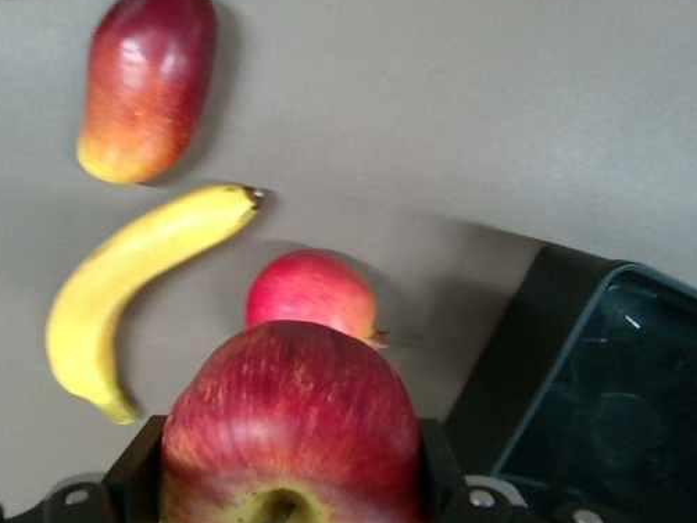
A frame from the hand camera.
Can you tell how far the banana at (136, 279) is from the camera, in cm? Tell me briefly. The banana at (136, 279) has a depth from the camera of 32.4 cm.
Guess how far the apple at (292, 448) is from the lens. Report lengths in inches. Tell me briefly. From where the picture was taken, the apple at (292, 448) is about 4.7 in away.
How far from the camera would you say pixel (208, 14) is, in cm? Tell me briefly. The camera is separated from pixel (208, 14) by 29.0 cm.
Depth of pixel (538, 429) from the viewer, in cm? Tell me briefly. Relative to the camera, pixel (538, 429) sits at a depth of 38.6 cm.
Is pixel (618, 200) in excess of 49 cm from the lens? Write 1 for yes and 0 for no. 0
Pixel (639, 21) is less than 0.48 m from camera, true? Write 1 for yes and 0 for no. 1
